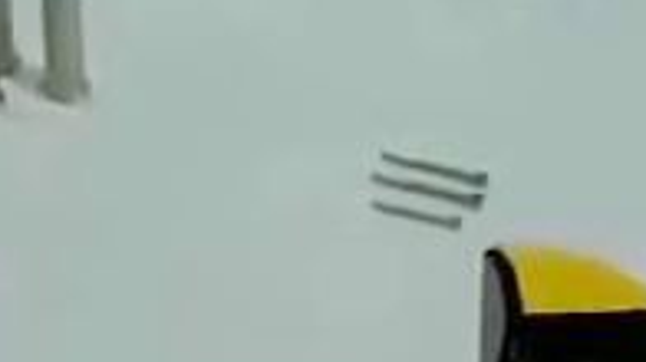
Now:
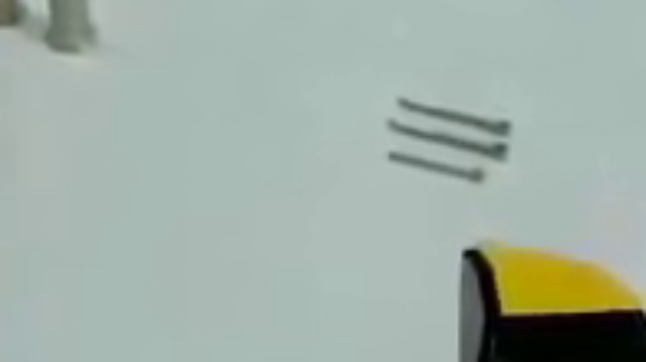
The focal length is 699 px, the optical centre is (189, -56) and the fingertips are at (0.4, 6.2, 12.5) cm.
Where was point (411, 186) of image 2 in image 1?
[393, 234]
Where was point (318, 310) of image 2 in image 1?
[306, 347]
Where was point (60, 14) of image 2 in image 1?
[56, 66]
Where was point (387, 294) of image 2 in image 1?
[371, 332]
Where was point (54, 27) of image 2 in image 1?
[49, 79]
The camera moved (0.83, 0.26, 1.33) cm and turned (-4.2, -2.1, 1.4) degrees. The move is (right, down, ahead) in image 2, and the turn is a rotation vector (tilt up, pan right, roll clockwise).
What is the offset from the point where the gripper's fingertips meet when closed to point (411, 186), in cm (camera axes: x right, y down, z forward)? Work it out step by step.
Same point in image 1: (393, 234)
Lens distortion: too large to triangulate
Depth by eye ≈ 25.1 cm
Right of the camera ≈ 8.6 cm
Down from the camera ≈ 9.4 cm
Offset = (right, down, depth) − fingertips = (8.6, 9.4, 25.1) − (0.4, 6.2, 12.5) = (8.2, 3.2, 12.6) cm
Between the fingers? no
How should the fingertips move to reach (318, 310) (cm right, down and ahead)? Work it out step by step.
Same point in image 1: (306, 347)
Lens distortion: too large to triangulate
Depth by eye ≈ 19.8 cm
Right of the camera ≈ 4.1 cm
Down from the camera ≈ 11.7 cm
Offset = (right, down, depth) − fingertips = (4.1, 11.7, 19.8) − (0.4, 6.2, 12.5) = (3.7, 5.5, 7.3) cm
Between the fingers? no
